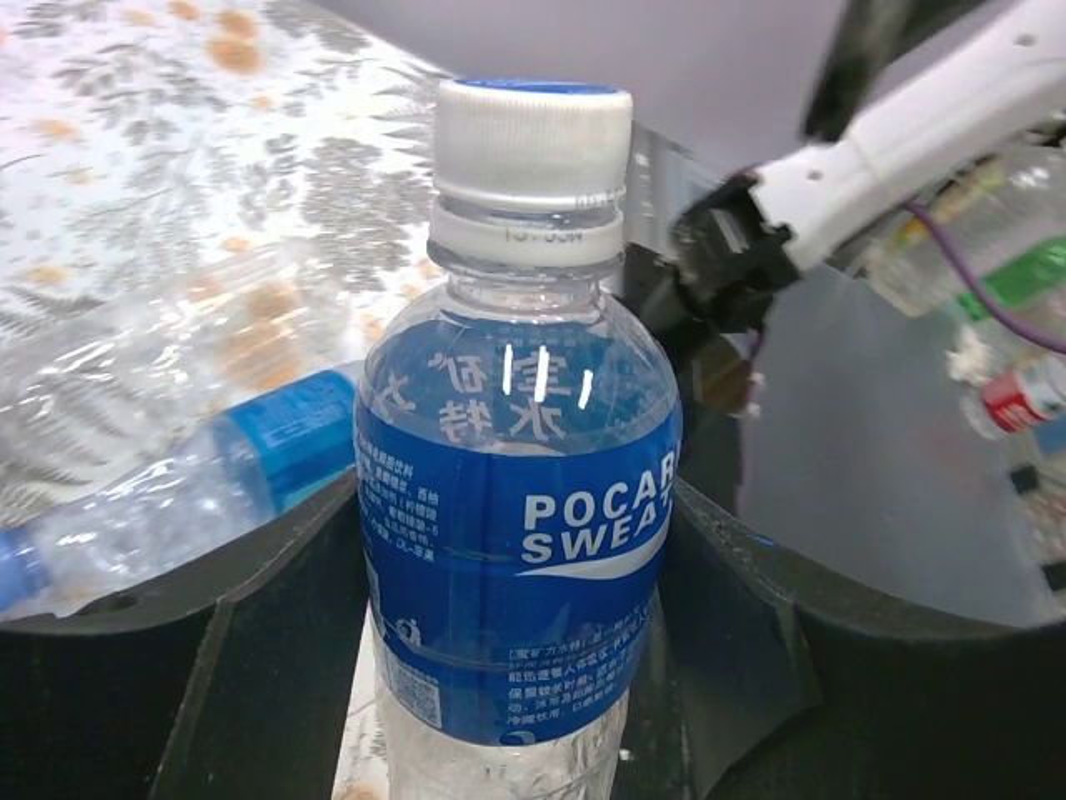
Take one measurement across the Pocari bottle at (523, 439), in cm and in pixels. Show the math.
Physical size: about 5.6 cm
Opposite edges: (357, 439), (678, 439)
Size in pixels = 678 - 357 = 321 px
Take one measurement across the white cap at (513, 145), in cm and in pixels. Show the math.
Physical size: about 2.8 cm
Opposite edges: (435, 141), (628, 151)
Size in pixels = sqrt((628 - 435)^2 + (151 - 141)^2) = 193 px
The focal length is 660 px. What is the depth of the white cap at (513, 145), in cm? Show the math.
Depth = focal length * physical size / size in pixels = 660 * 2.8 / 193 = 9.6 cm
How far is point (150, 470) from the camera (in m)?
0.33
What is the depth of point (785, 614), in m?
0.07
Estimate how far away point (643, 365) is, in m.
0.11
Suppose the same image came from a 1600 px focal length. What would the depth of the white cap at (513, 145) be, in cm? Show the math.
Depth = focal length * physical size / size in pixels = 1600 * 2.8 / 193 = 23.2 cm
